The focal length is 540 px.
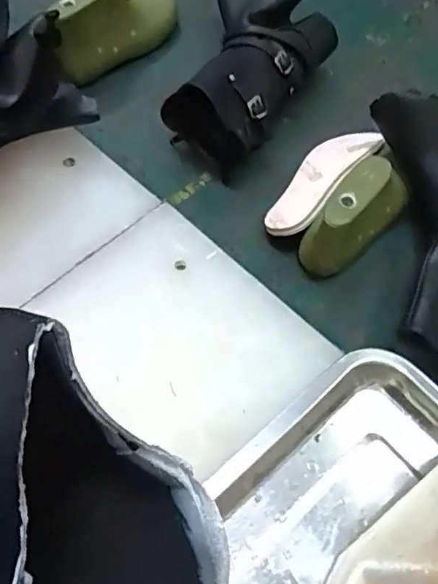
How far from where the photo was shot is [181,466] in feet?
0.66

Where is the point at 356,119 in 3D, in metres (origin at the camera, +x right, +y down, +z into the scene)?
(0.152, -0.191, 0.610)

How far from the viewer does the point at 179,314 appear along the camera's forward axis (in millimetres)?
438

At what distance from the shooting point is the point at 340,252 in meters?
0.49

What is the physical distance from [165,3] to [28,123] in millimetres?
308

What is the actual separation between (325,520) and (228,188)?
333 mm

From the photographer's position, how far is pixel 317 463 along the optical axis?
0.39m

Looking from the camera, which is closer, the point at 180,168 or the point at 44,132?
the point at 44,132

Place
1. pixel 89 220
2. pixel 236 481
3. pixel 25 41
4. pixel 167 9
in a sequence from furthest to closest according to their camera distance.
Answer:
pixel 167 9, pixel 89 220, pixel 25 41, pixel 236 481

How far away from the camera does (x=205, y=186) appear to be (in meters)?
0.56

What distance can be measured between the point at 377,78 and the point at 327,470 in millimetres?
489

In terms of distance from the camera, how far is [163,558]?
0.32m

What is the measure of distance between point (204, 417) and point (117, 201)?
0.21 m

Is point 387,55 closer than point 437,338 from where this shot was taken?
No

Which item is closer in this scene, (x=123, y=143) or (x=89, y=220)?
(x=89, y=220)

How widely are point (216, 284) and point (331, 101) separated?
0.30 metres

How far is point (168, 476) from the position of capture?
0.20 m

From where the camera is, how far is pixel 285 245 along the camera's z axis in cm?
52.6

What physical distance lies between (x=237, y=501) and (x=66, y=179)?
32.0 cm

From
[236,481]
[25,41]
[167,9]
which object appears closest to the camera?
[236,481]

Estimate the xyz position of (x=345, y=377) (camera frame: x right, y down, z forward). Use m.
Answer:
(0.094, 0.064, 0.406)

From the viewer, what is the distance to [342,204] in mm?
462

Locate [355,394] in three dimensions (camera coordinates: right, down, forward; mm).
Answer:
(102, 77, 411)
